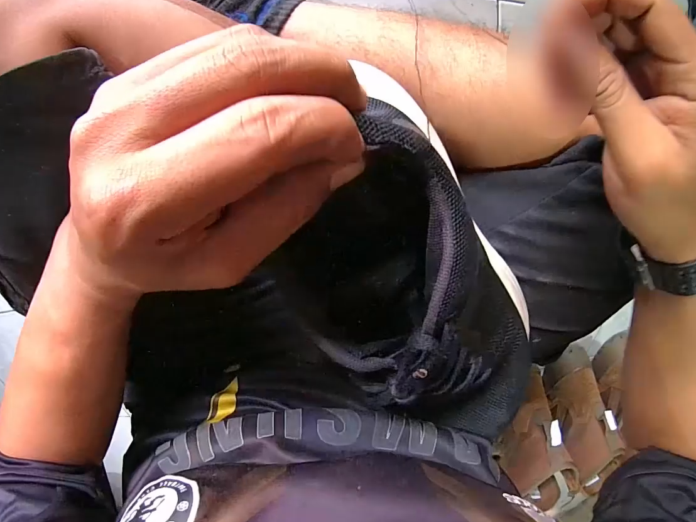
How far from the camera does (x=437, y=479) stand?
0.167 meters

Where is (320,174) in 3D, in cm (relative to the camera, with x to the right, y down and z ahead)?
(-0.9, -2.9, 12.9)

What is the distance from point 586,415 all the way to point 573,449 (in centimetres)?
6.5

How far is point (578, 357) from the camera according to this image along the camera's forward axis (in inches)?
23.43

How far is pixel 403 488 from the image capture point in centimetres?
15.6

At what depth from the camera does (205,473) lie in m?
0.170

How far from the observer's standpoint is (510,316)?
22.7 cm

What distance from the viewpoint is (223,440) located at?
205 mm

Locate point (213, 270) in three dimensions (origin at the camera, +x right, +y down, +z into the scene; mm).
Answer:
(-47, 3, 131)

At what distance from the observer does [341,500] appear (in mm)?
148

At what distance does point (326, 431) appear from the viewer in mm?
213

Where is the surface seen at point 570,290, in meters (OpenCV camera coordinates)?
(0.170, 0.020, 0.260)

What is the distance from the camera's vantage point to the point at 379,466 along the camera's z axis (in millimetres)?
167
